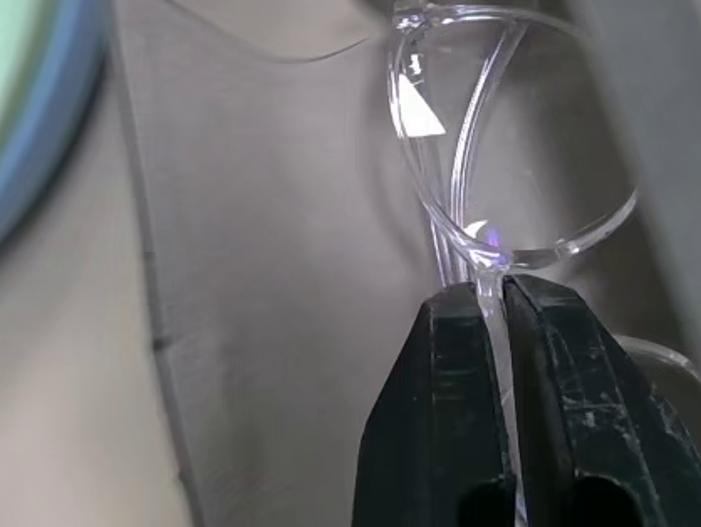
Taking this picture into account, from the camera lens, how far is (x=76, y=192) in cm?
17.0

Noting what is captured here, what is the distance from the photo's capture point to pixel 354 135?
0.14 meters

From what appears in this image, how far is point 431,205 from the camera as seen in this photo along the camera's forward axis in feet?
0.42

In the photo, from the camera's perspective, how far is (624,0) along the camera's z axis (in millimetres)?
110

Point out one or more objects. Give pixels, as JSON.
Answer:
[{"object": "clear-framed glasses", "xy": [512, 168]}]

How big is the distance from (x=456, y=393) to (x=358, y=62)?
0.10 meters

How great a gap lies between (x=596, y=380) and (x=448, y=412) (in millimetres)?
16

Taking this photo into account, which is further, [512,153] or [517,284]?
[512,153]

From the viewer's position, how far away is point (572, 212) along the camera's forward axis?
0.12m

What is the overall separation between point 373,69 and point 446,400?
0.10 metres

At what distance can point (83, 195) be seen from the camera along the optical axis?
16.9cm

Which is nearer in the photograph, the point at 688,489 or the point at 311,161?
the point at 688,489

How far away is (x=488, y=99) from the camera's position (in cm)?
13.2

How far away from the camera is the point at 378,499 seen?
0.06 m

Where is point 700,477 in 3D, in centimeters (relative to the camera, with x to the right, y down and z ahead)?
(3.2, 2.0, 5.9)

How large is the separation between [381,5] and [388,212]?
1.75 inches

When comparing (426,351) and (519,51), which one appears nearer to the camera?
(426,351)

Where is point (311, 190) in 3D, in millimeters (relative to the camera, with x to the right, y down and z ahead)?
(-8, -15, 140)
